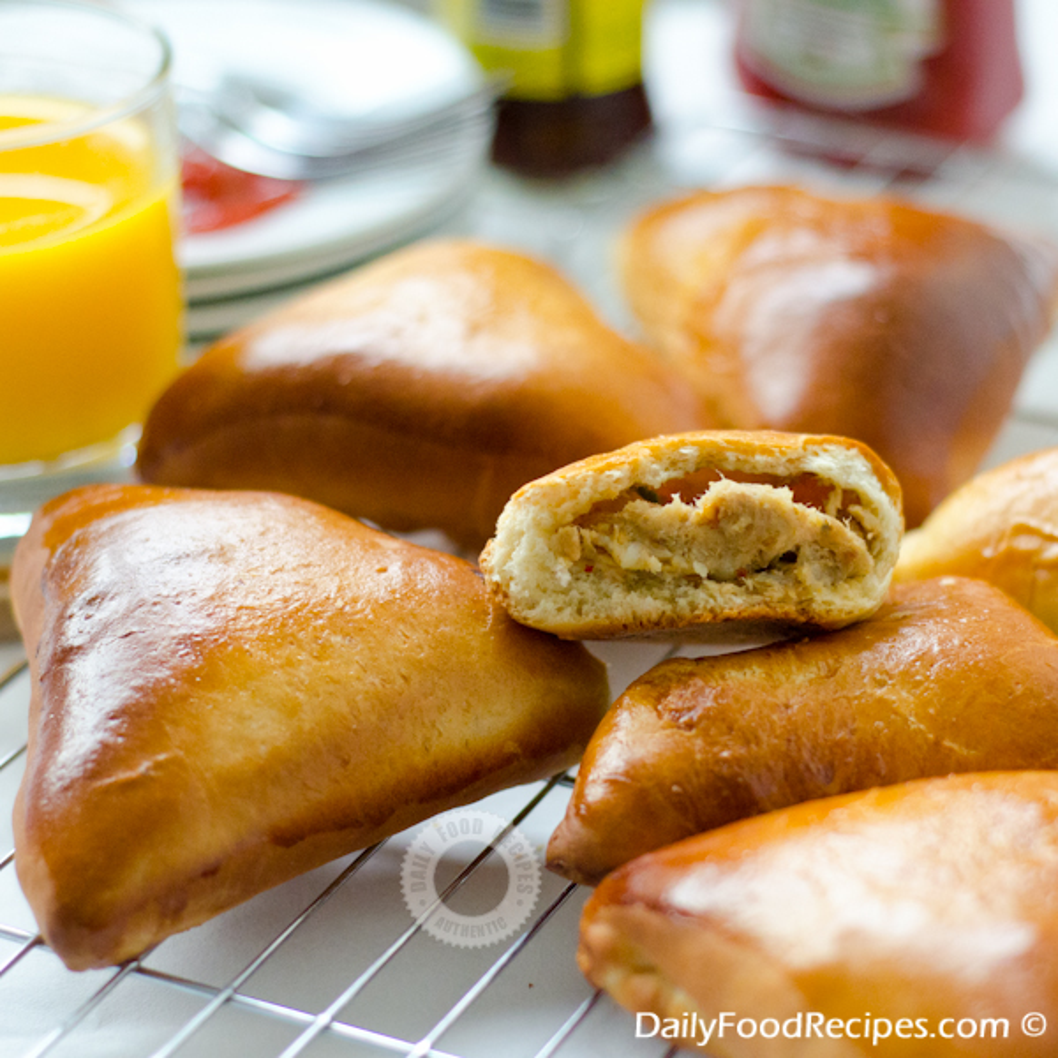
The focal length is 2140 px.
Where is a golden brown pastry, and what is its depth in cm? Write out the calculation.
Location: (253, 704)
Edge pixels: (30, 746), (575, 646)
Size in the image = sqrt((575 - 30)^2 + (746 - 646)^2) = 554 px
Physical size ≈ 9.5 cm
Distance from the camera = focal length * physical size / size in the image = 2140 * 9.5 / 554 = 36.7 cm
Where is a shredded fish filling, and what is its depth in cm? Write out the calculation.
Location: (725, 531)
Edge pixels: (559, 535), (870, 528)
Size in the image = sqrt((870 - 559)^2 + (535 - 528)^2) = 311 px
Physical size ≈ 5.4 cm
Distance from the camera = focal length * physical size / size in the image = 2140 * 5.4 / 311 = 37.2 cm
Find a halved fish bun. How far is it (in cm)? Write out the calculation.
Location: (700, 538)
Edge pixels: (482, 559), (901, 517)
Size in the image = sqrt((901 - 482)^2 + (559 - 517)^2) = 421 px
Physical size ≈ 7.3 cm
Distance from the camera = focal length * physical size / size in the image = 2140 * 7.3 / 421 = 37.1 cm
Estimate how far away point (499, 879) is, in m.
0.378
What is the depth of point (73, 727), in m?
0.352
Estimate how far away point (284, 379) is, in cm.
44.0
